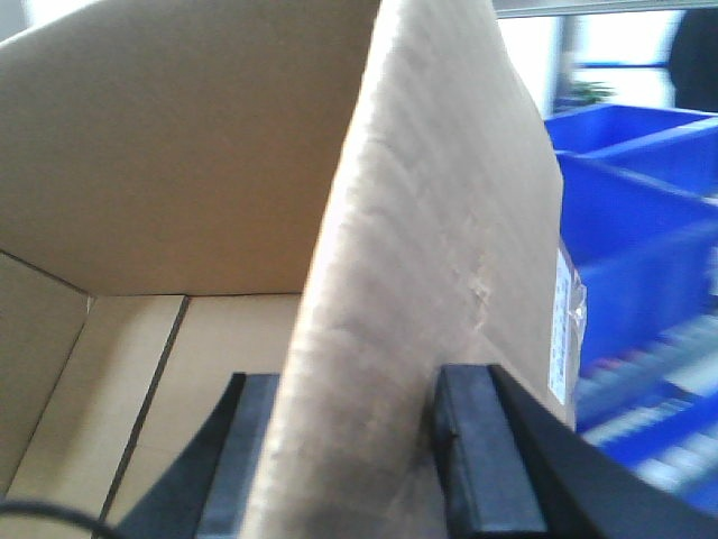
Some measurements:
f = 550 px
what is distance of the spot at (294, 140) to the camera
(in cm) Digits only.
26.4

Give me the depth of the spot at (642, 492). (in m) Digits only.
0.066

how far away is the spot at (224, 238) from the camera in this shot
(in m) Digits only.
0.350

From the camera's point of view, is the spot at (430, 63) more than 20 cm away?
No.

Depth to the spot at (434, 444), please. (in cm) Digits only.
9.7

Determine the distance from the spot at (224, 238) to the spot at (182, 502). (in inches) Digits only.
11.3

